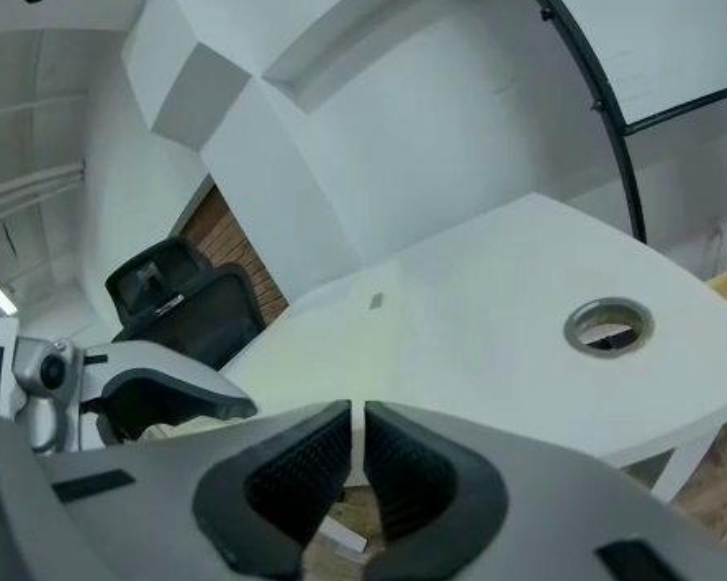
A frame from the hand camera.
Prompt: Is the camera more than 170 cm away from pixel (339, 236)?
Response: Nope

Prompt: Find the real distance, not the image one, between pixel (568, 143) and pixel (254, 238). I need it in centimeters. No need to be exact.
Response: About 111 cm

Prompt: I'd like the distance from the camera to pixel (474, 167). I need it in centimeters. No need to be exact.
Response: About 67 cm

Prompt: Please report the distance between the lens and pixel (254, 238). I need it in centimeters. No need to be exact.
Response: About 89 cm

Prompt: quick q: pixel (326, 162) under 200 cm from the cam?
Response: Yep

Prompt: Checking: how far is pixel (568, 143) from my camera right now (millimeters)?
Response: About 531 mm

